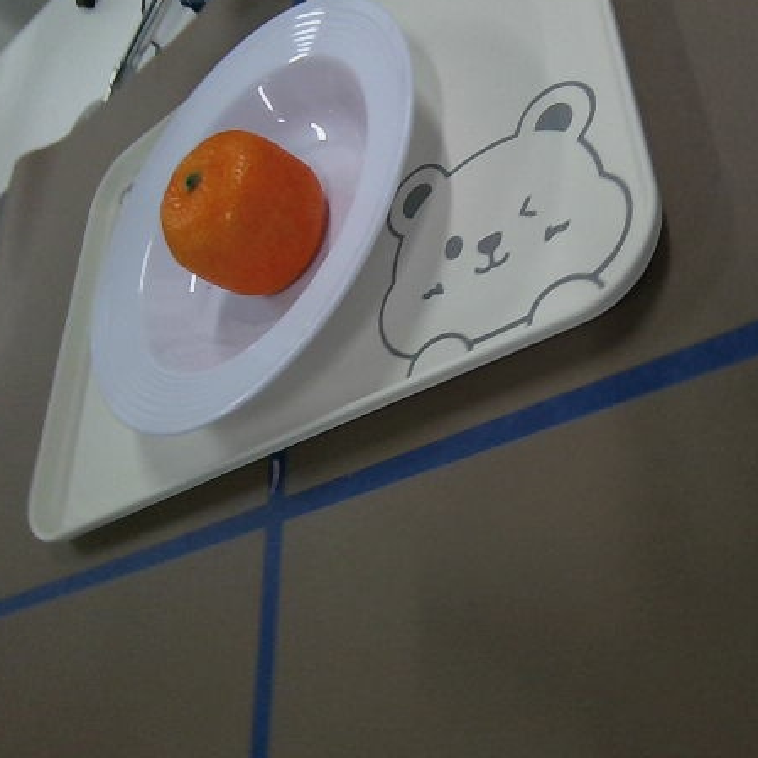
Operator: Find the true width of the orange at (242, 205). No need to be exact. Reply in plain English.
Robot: The estimated width of the orange at (242, 205) is 7 centimeters.
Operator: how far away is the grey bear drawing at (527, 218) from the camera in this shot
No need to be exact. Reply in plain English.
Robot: The z-distance from the camera to the grey bear drawing at (527, 218) is 29 centimeters.
